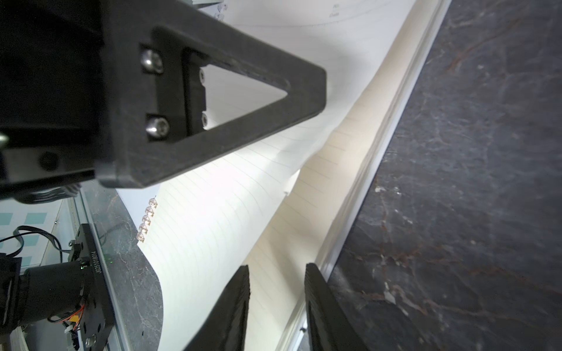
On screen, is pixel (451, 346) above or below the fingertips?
below
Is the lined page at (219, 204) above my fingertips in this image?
yes
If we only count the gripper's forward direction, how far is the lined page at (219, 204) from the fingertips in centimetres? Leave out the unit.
5.8
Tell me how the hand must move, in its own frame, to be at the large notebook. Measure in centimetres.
right 4.9, up 10.2, forward 7.0
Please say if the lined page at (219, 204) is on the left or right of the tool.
left
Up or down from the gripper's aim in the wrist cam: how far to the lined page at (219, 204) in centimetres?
up 0.1
